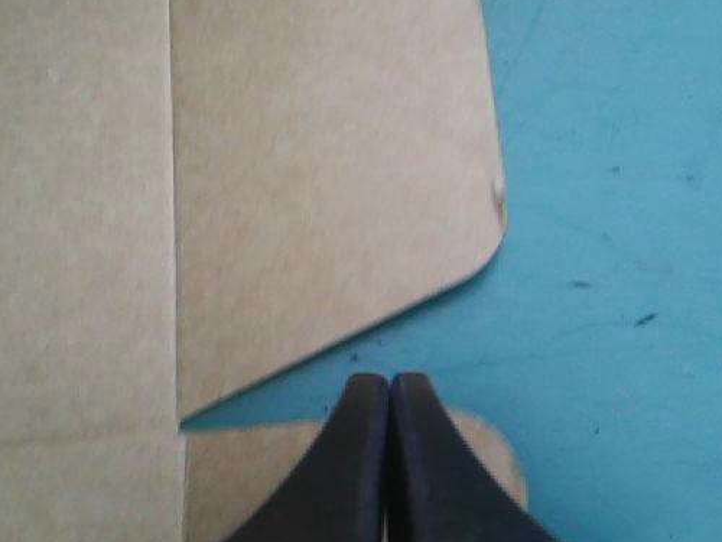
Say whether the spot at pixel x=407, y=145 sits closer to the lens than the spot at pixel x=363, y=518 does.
no
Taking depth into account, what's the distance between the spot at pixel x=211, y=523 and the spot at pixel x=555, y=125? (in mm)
The spot at pixel x=211, y=523 and the spot at pixel x=555, y=125 are 143 mm apart.
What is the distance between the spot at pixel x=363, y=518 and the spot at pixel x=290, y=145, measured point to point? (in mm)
Measured point to point, the spot at pixel x=363, y=518 and the spot at pixel x=290, y=145 are 143 mm apart.
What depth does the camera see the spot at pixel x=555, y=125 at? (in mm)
The distance between the lens and the spot at pixel x=555, y=125 is 202 mm.
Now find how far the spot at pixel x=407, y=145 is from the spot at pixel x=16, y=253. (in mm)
A straight line from the spot at pixel x=16, y=253 to the spot at pixel x=407, y=145 would be 118 mm long.
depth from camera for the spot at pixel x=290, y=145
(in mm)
The photo places the spot at pixel x=290, y=145 at a depth of 205 mm.
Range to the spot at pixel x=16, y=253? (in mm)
The z-distance from the camera to the spot at pixel x=16, y=253 is 211 mm.
